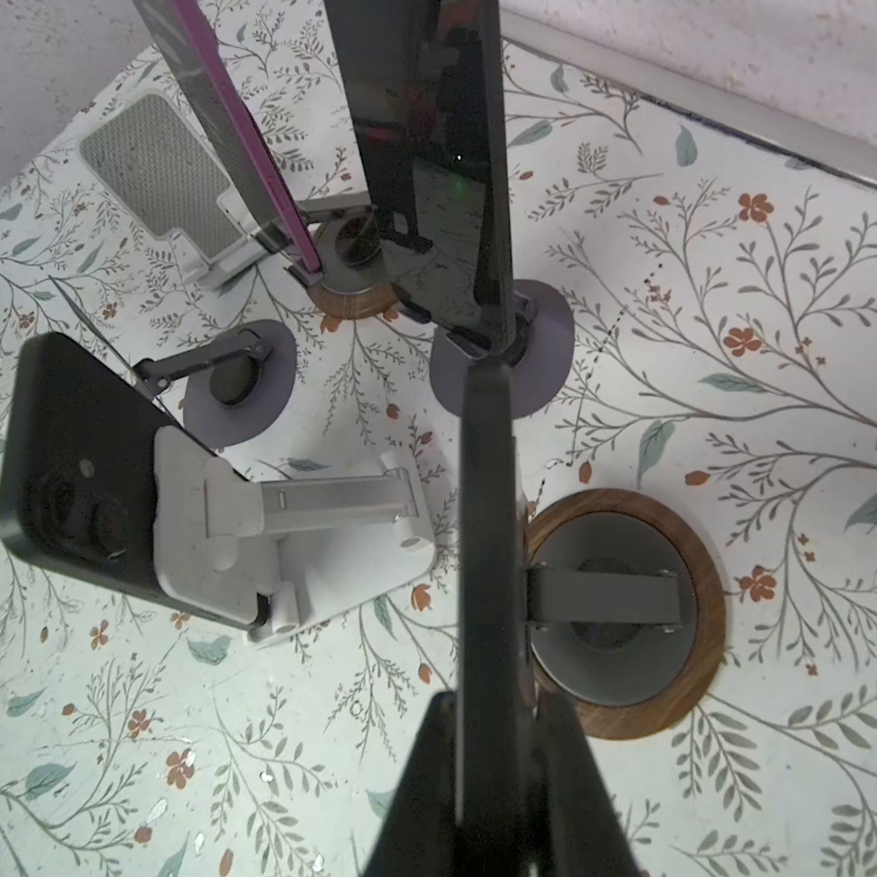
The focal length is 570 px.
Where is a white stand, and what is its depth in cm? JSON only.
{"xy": [273, 555], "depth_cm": 28.0}
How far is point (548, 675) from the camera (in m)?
0.23
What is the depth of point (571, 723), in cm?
8.3
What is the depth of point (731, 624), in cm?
23.0
